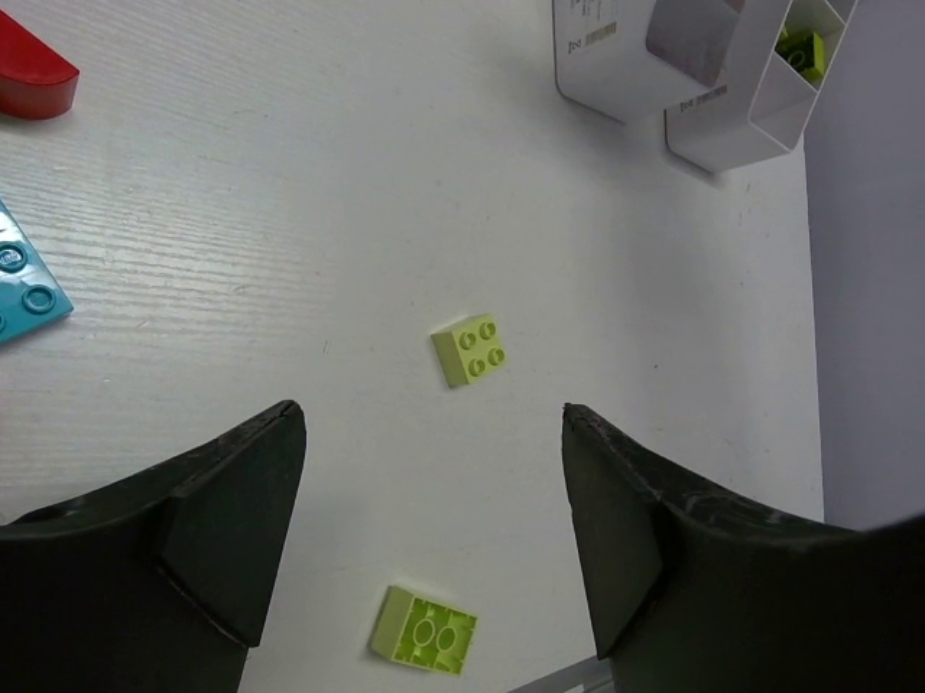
For a time-of-flight sensor at the lens, would the yellow lego seen at (470, 350) or the red lego seen at (36, 78) return its echo later? Answer the yellow lego seen at (470, 350) or the red lego seen at (36, 78).
the yellow lego
Which way would a fan aimed from the red lego seen at (36, 78) at the yellow lego seen at (470, 350) push the air, left or right as seen by the camera?
right
Tapping the red lego seen at (36, 78) on its right edge sends it which way, toward the centre or away from the centre of the image?
away from the centre
If both were the same real size, which would look smaller in the photo: the yellow lego seen at (470, 350) or the red lego seen at (36, 78)?
the yellow lego
